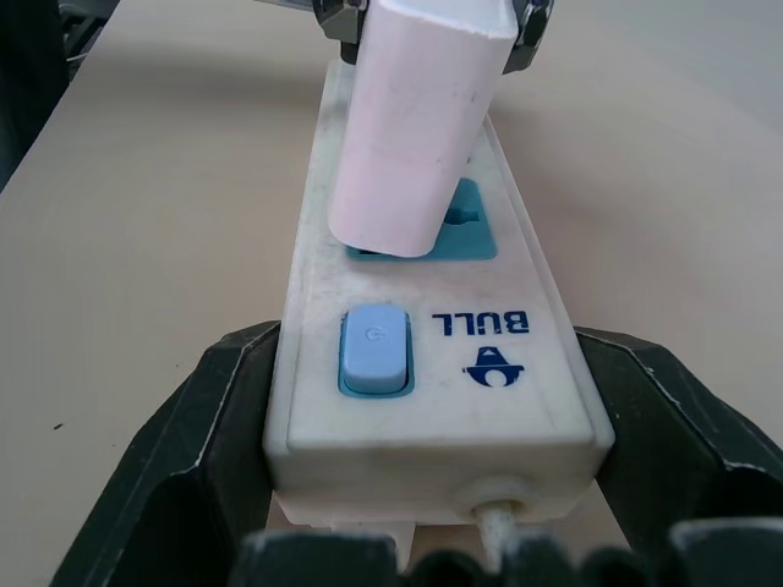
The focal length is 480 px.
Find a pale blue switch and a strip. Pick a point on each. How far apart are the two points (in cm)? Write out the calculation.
Pale blue switch: at (371, 350), depth ≈ 8.0 cm
Strip: at (428, 367), depth ≈ 8.3 cm
Offset across the image ≈ 1.0 cm
Depth offset = 8.3 - 8.0 = 0.3 cm
Total distance = √(offset across the image² + depth offset²) = √(1.0² + 0.3²) = 1.0 cm
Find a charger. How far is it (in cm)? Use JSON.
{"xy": [416, 116], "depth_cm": 7.4}
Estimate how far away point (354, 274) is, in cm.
9.9
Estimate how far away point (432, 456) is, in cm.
7.4
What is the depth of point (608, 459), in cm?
7.7
